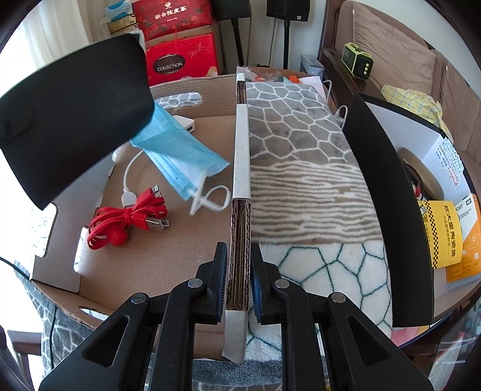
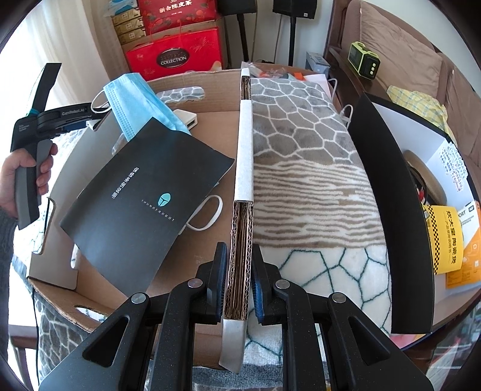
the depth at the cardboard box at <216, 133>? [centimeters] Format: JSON {"answer_cm": 20}
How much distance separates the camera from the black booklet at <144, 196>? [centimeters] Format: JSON {"answer_cm": 13}
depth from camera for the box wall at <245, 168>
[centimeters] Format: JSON {"answer_cm": 10}
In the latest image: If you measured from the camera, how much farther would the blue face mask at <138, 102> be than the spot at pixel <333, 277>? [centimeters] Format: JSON {"answer_cm": 4}
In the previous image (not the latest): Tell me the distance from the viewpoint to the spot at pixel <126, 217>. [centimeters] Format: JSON {"answer_cm": 13}
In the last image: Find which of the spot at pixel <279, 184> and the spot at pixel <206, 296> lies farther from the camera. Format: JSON {"answer": "spot at pixel <279, 184>"}
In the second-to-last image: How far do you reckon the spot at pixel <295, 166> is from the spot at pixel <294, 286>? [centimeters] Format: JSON {"answer_cm": 14}
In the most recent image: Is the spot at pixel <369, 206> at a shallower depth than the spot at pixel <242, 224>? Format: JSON {"answer": false}
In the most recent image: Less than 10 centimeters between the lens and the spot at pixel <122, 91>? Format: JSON {"answer": false}
